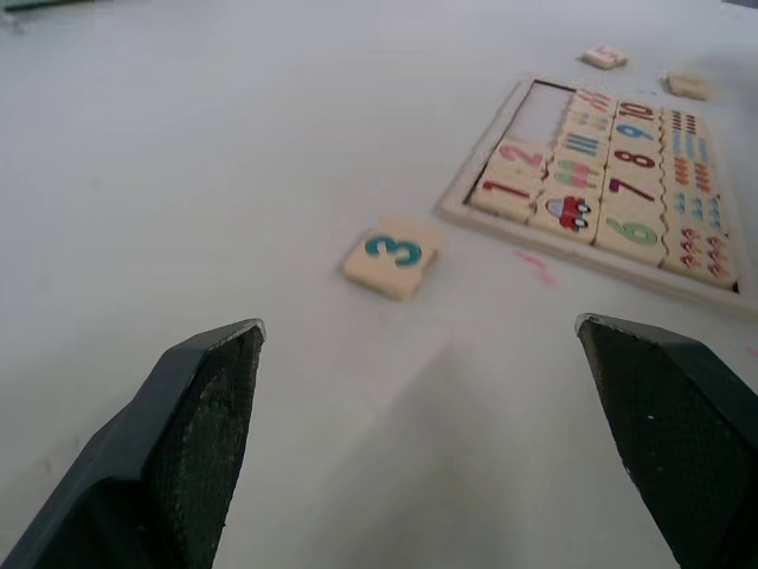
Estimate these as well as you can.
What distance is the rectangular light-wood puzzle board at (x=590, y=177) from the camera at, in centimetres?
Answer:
22.6 centimetres
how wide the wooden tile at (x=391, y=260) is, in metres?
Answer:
0.027 metres
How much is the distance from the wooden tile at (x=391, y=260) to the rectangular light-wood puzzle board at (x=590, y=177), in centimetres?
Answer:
12.3 centimetres
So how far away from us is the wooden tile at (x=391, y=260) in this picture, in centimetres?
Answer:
16.8 centimetres
